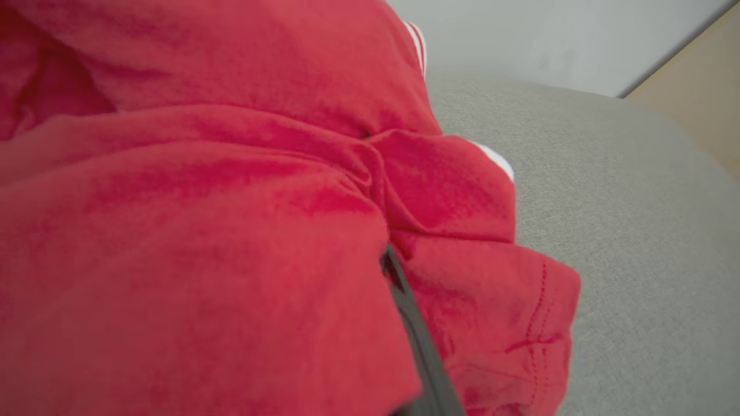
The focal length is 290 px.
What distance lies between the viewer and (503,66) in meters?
0.543

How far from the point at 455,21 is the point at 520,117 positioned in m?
0.321

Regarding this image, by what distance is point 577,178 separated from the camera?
208 millimetres

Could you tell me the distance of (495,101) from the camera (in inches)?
9.49

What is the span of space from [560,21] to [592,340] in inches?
23.51

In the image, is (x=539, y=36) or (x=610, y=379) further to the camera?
(x=539, y=36)

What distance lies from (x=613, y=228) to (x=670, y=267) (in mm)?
50

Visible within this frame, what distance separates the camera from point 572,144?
0.234 metres

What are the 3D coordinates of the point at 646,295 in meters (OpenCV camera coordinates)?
(0.173, 0.040, 0.167)

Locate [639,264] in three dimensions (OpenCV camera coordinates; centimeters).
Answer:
(17.9, 2.3, 17.8)

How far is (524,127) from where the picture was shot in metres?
0.228

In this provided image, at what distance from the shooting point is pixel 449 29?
0.455 metres

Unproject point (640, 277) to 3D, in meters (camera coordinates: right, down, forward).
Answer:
(0.175, 0.030, 0.173)

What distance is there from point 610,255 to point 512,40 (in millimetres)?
501

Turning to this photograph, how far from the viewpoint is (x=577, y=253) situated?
0.168 metres

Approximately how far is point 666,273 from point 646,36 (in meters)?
0.654

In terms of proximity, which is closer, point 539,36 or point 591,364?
point 591,364

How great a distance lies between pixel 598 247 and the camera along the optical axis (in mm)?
176

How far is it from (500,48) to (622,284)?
0.514 meters

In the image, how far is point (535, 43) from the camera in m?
0.515
